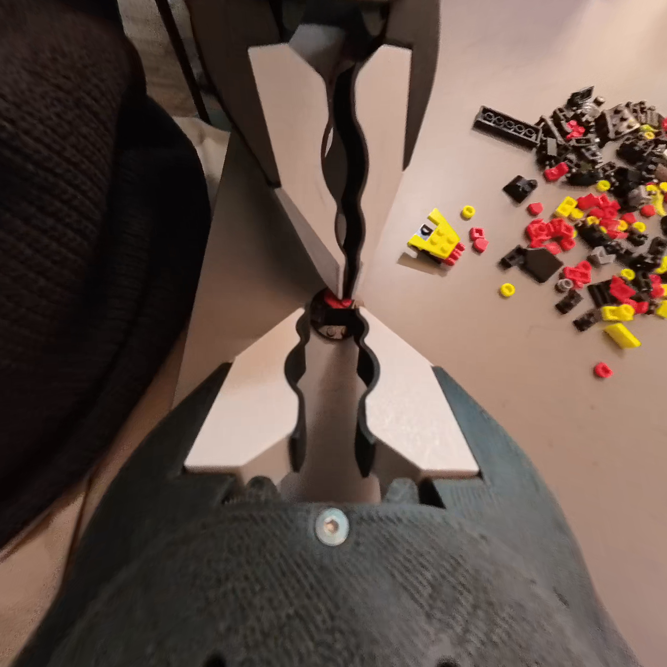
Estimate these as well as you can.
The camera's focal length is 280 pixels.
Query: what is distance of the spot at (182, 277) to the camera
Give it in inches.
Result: The spot at (182, 277) sits about 6.5 in away.
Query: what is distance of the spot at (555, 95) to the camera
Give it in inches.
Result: The spot at (555, 95) sits about 8.9 in away.
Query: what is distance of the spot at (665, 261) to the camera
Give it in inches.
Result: The spot at (665, 261) sits about 7.4 in away.
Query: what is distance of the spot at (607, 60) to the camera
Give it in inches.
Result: The spot at (607, 60) sits about 9.6 in away.
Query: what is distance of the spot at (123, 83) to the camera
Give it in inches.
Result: The spot at (123, 83) sits about 5.2 in away.
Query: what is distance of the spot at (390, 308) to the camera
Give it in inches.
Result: The spot at (390, 308) sits about 6.5 in away.
